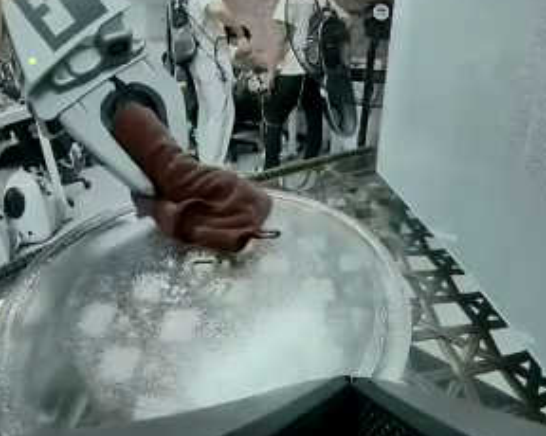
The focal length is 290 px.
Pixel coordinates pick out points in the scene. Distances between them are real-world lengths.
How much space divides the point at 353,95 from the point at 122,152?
1.998m

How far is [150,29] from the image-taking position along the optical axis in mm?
4733

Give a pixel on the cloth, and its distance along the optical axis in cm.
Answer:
(198, 199), 23.4 cm

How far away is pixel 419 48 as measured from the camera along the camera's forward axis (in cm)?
20.0

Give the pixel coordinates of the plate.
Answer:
(169, 328)

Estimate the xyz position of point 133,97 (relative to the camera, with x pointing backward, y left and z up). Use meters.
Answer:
(-0.241, 0.123, 0.102)

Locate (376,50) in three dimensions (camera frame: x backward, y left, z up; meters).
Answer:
(-1.130, -0.420, 0.765)

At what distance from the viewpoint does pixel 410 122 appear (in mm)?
232

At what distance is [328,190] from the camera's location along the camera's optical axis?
1.164 ft

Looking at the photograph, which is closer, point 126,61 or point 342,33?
point 126,61

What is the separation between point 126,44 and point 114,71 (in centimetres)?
2.4

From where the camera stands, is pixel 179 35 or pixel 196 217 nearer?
pixel 196 217

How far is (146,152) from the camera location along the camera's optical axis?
226 mm

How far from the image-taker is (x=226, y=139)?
232.3cm

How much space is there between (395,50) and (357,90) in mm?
2050

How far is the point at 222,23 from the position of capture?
1.857 m

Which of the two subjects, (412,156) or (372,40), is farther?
(372,40)

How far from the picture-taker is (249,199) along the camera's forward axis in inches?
9.82

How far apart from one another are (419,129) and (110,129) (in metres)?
0.255
